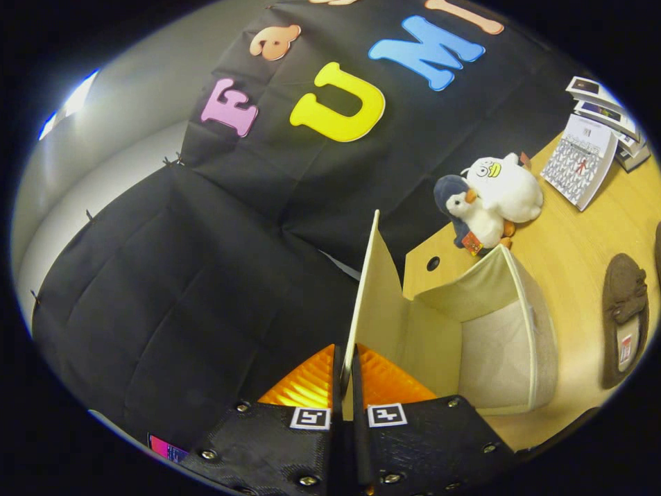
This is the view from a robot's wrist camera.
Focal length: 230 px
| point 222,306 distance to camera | 72.3 centimetres. |
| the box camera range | 25.9 centimetres. |
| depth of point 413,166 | 71.5 centimetres. |
